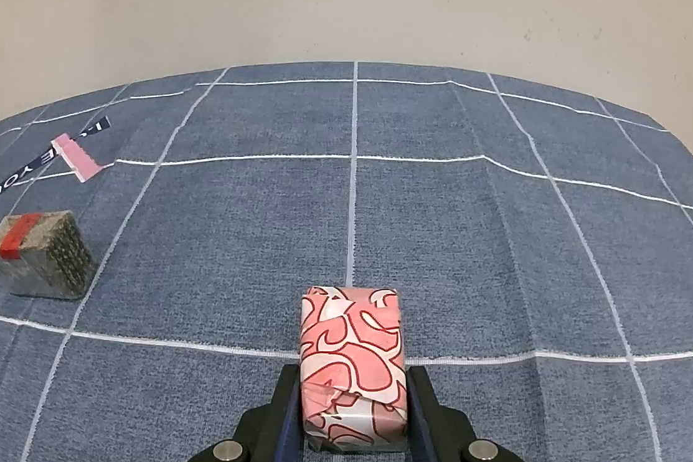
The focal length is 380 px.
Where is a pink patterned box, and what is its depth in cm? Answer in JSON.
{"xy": [354, 398], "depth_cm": 10.2}
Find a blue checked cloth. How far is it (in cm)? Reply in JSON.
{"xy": [579, 300], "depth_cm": 15.1}
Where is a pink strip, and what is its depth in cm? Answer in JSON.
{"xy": [84, 168], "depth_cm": 22.0}
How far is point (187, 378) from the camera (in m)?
0.129
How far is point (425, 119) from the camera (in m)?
0.245
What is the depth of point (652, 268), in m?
0.165
